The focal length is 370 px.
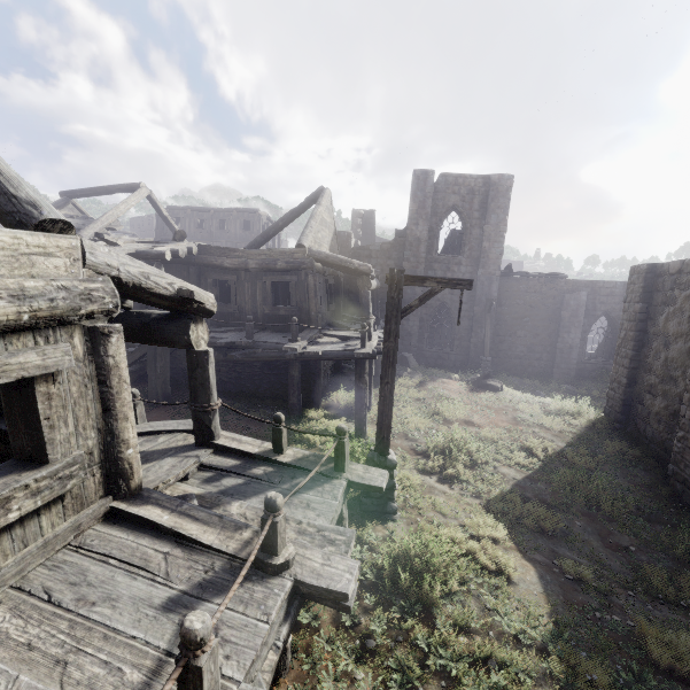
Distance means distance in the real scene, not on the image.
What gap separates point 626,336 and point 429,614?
13.0 meters

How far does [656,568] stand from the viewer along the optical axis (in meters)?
7.30

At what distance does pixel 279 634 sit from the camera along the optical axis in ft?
11.1

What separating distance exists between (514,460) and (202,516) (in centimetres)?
929

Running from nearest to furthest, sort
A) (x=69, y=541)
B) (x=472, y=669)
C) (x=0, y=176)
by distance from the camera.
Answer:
1. (x=0, y=176)
2. (x=69, y=541)
3. (x=472, y=669)

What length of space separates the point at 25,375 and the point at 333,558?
347 cm

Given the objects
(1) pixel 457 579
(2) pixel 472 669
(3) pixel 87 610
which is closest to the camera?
(3) pixel 87 610

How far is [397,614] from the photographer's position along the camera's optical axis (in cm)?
481

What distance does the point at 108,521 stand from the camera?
4.14 meters

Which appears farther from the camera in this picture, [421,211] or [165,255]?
[421,211]

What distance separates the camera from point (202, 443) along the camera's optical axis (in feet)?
20.9

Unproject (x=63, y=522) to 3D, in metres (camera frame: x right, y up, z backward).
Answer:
(-2.91, -1.84, -3.78)

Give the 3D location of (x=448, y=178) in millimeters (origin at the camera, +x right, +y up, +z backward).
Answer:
(6394, 10302, -22958)

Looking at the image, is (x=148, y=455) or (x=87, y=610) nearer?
(x=87, y=610)

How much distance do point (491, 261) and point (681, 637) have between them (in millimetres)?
20734

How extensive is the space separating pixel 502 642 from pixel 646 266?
13.1 meters

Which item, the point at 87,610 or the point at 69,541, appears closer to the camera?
the point at 87,610

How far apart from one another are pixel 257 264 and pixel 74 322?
1061 centimetres

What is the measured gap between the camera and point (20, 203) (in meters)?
3.29

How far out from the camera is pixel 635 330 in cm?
1276

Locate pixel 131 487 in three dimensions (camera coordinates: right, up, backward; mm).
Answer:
(-2588, -1726, -4425)

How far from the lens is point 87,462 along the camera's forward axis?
3965 millimetres

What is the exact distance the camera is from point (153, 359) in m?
12.4
